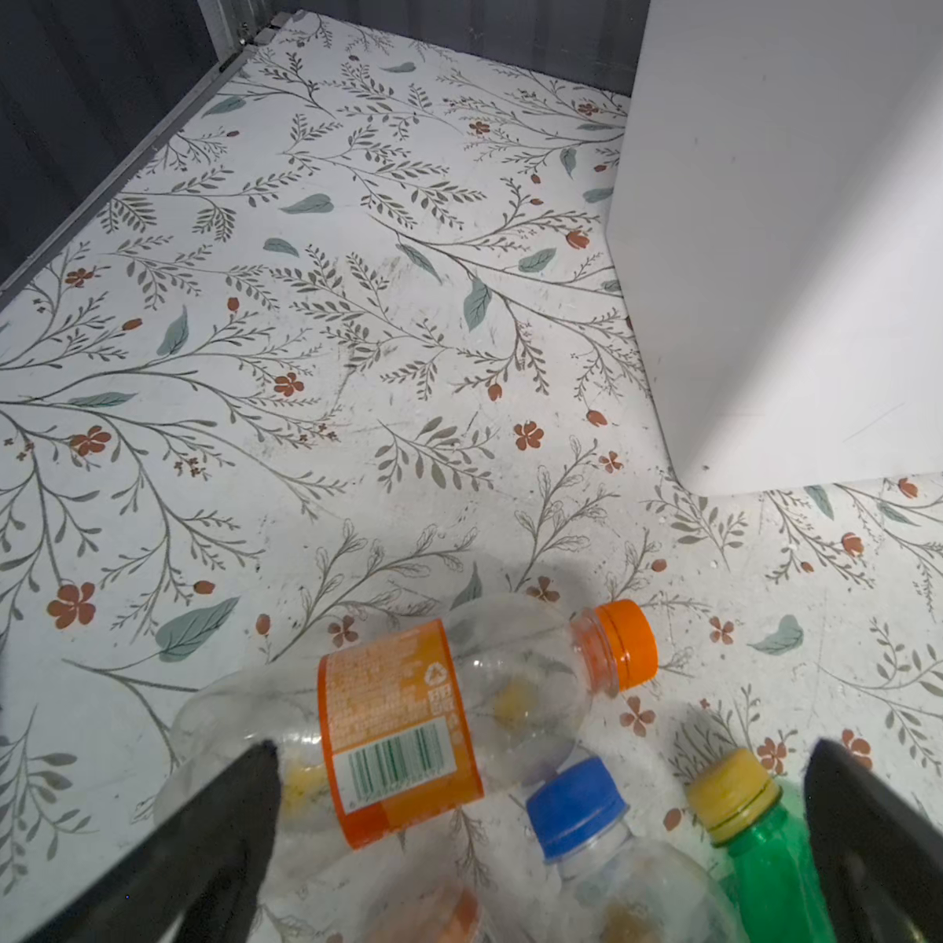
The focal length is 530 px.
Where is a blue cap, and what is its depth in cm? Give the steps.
Location: (577, 803)
Opposite edges: (534, 830), (615, 784)
Size in the image = sqrt((615 - 534)^2 + (830 - 784)^2) = 93 px
True size: about 2.9 cm
Depth = focal length * true size / size in the image = 530 * 2.9 / 93 = 16.5 cm
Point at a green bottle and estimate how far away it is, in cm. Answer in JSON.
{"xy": [735, 797], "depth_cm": 18.8}
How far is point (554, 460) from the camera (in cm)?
27.4
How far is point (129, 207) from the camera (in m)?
0.322
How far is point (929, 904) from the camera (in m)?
0.064
